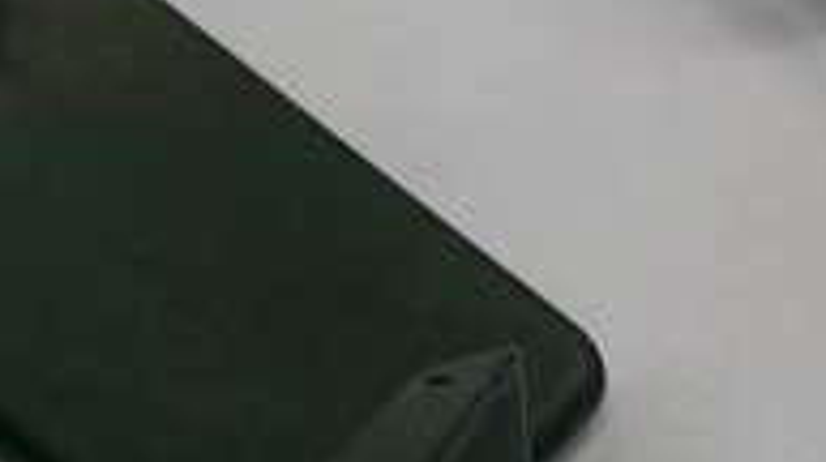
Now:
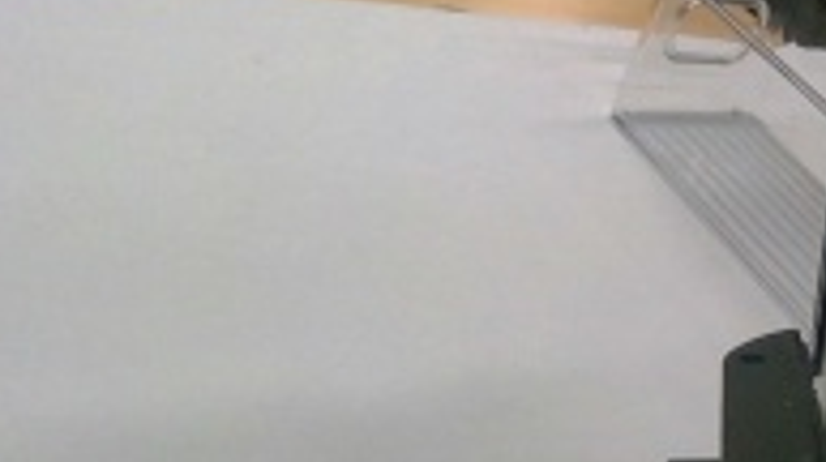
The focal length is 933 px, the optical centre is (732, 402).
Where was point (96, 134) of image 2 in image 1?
out of view
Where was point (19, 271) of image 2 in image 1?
out of view
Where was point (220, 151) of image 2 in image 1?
out of view
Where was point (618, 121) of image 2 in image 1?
out of view
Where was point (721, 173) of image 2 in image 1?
out of view
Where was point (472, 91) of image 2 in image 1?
out of view
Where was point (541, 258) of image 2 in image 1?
out of view
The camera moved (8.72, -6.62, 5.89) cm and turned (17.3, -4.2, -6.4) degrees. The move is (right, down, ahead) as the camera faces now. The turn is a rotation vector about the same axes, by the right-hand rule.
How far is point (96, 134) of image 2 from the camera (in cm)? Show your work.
Match in image 1: out of view, so can't triangulate
Estimated depth ≈ 27.2 cm
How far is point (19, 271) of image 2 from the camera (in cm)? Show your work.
Match in image 1: out of view, so can't triangulate
Estimated depth ≈ 22.8 cm
